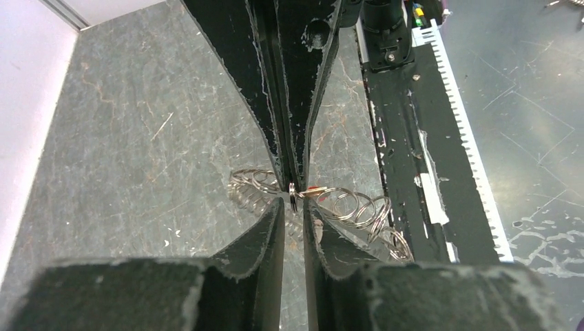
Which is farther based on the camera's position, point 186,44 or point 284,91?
point 186,44

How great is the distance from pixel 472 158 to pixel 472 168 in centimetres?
1.4

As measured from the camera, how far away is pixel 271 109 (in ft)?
0.358

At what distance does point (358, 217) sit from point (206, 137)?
30.4 centimetres

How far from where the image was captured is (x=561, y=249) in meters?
0.335

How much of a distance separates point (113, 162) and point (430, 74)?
59.5 centimetres

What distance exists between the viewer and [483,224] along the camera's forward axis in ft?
1.198

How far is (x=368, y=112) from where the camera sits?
0.468 m

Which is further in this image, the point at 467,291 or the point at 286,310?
the point at 286,310

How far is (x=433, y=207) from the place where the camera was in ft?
1.278

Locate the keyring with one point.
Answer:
(351, 205)

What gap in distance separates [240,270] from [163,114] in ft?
1.945

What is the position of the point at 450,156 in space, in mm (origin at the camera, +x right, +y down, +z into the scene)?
(211, -13, 406)

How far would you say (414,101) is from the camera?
17.73 inches

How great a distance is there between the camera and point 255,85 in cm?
10.2

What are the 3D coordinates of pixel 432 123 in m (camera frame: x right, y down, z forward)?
(0.196, -0.062, 0.430)

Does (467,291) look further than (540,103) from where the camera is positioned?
No

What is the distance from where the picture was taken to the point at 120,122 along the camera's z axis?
0.617 meters
